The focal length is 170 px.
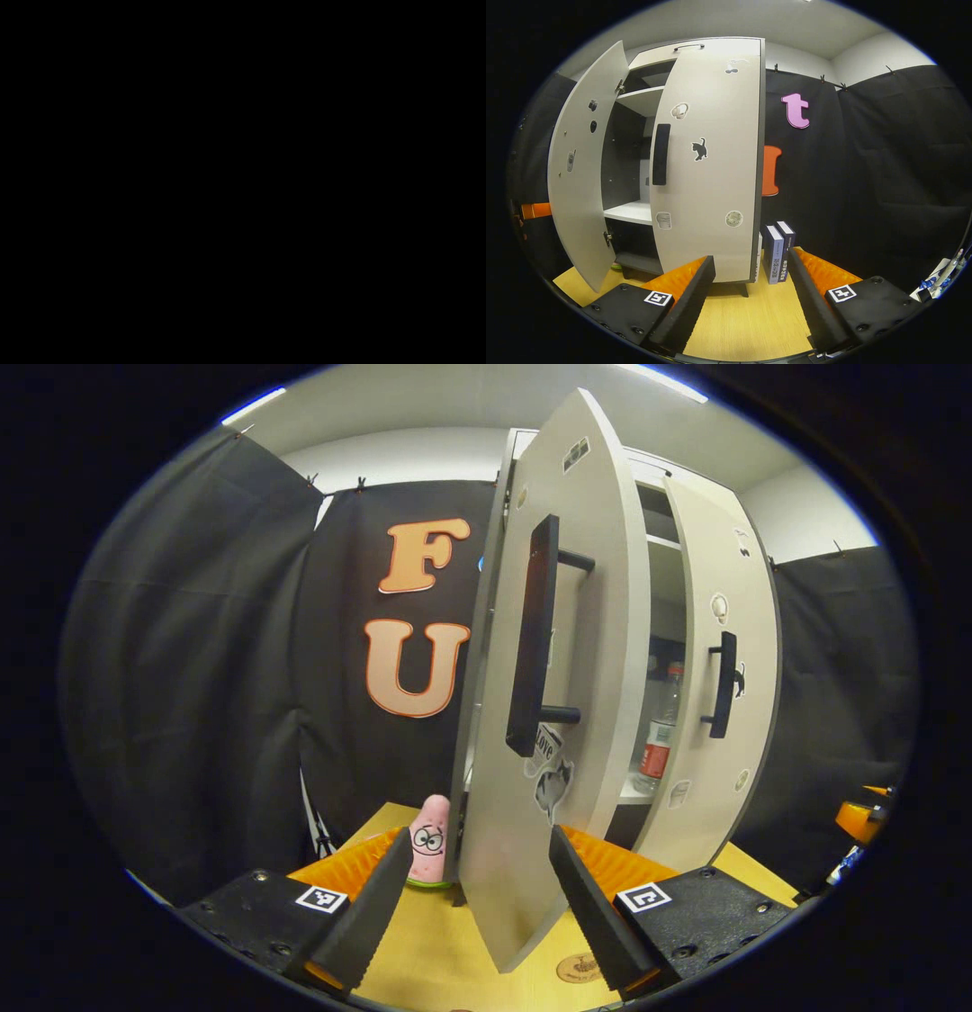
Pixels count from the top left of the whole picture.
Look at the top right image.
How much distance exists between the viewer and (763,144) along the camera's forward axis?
0.389m

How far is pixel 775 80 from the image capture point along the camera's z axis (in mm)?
878

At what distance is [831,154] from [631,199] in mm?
1177

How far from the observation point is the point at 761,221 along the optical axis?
923 mm

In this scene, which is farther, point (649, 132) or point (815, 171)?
point (815, 171)

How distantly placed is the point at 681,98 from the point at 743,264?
0.548 metres

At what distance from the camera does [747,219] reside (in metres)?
0.397

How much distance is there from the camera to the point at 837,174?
891 mm

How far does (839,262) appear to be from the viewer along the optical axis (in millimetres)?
841

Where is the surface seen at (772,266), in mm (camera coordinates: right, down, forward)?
(156, 369, 526)

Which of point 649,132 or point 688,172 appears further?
point 649,132

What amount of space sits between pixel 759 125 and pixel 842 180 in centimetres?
86.1

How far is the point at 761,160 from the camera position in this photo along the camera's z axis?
1.286 ft

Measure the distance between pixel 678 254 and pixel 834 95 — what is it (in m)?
1.432

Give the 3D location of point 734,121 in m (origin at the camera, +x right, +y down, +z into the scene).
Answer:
(0.011, -0.171, 0.381)

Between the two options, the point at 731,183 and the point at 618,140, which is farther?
the point at 618,140

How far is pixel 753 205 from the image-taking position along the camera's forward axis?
0.396 meters

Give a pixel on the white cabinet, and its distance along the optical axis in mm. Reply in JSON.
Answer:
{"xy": [644, 99], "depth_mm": 483}
